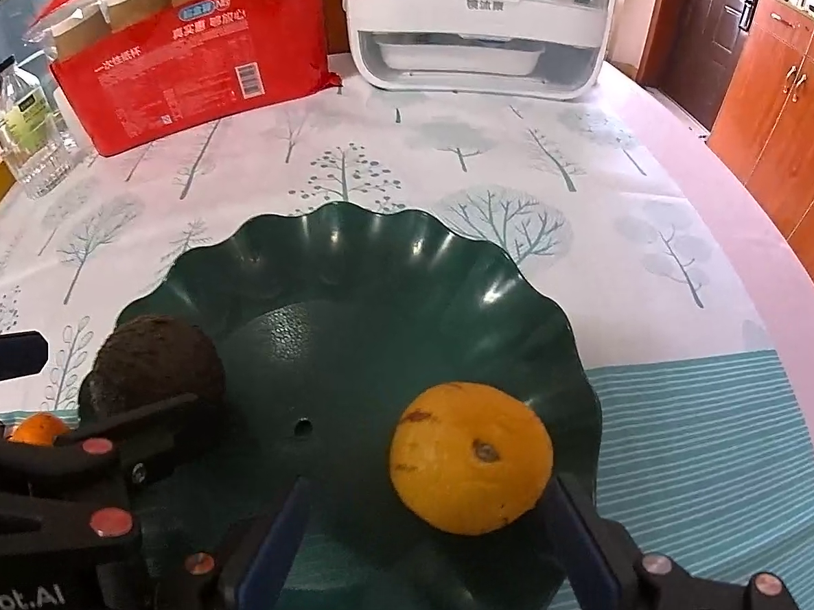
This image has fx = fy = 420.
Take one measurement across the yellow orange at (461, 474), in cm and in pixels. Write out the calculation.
Physical size: about 4.9 cm
Endpoints: (435, 528), (503, 392)
Size in the image = sqrt((503 - 435)^2 + (528 - 392)^2) = 152 px
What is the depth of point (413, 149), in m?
0.292
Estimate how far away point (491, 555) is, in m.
0.138
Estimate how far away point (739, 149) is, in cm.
130.3
